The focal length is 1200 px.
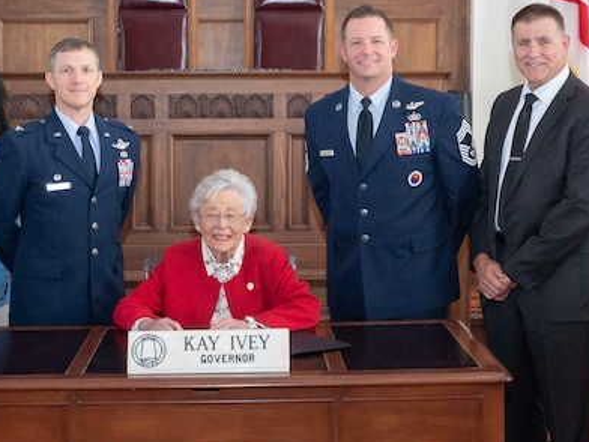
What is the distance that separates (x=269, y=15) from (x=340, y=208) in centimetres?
336

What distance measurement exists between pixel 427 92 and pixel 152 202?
8.15 feet

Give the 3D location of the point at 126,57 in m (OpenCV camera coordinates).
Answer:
(-0.95, -0.92, 6.72)

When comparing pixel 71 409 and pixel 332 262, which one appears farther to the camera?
pixel 332 262

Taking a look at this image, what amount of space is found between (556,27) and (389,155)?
598 mm

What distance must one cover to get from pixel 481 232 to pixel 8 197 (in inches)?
55.3

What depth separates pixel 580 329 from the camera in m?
3.42

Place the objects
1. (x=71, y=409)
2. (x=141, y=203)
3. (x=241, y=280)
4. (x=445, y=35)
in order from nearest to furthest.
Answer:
(x=71, y=409) < (x=241, y=280) < (x=141, y=203) < (x=445, y=35)

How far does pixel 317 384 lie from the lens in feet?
8.90

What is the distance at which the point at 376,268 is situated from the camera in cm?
355

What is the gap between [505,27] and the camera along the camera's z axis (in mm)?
6801

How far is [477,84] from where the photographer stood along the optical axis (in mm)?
6840

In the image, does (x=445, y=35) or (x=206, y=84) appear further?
(x=445, y=35)

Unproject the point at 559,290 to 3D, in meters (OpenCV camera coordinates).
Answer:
(0.75, 0.20, 3.40)

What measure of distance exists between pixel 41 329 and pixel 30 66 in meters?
4.04

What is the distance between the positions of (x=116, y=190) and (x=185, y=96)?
2.36 metres

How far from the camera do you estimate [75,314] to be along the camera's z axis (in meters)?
3.50

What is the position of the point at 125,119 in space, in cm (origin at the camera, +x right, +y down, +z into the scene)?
(-82, -49, 580)

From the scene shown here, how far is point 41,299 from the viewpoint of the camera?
3.48m

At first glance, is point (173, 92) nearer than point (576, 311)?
No

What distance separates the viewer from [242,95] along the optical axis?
5.85m

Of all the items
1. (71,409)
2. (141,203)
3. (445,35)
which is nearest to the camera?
(71,409)

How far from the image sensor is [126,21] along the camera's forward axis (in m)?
6.74
